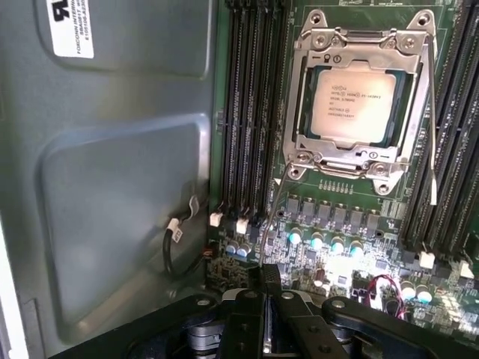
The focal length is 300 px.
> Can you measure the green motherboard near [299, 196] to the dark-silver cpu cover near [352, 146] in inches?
1.9 inches
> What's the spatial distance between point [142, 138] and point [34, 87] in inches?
2.4 inches
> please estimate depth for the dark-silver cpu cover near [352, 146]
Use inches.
7.0 inches
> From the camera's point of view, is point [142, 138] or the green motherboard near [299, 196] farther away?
the green motherboard near [299, 196]
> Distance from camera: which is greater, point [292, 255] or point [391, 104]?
point [292, 255]
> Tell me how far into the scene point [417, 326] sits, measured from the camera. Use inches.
3.5 inches
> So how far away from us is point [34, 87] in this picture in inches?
3.6 inches
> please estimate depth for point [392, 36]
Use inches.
6.2 inches
